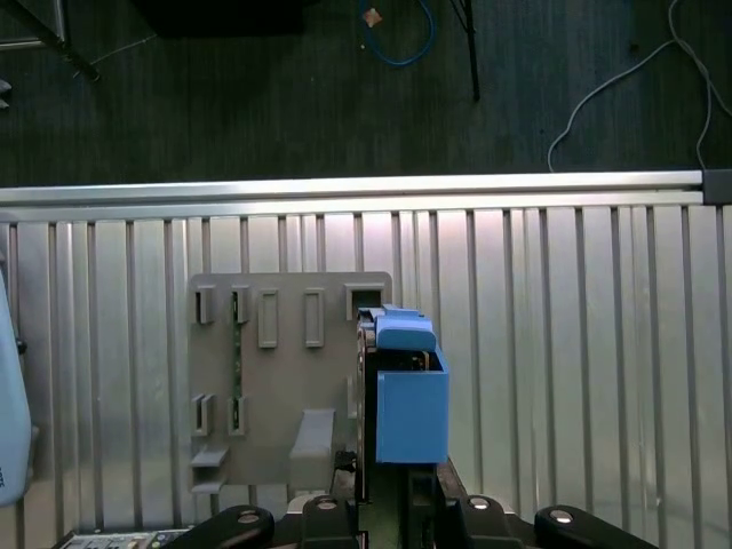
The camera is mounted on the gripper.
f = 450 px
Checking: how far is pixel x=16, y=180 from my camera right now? 1.266 metres
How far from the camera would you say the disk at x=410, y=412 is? 0.117 metres
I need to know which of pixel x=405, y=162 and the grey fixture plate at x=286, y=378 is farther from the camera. pixel x=405, y=162
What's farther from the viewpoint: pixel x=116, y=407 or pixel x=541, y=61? pixel x=541, y=61
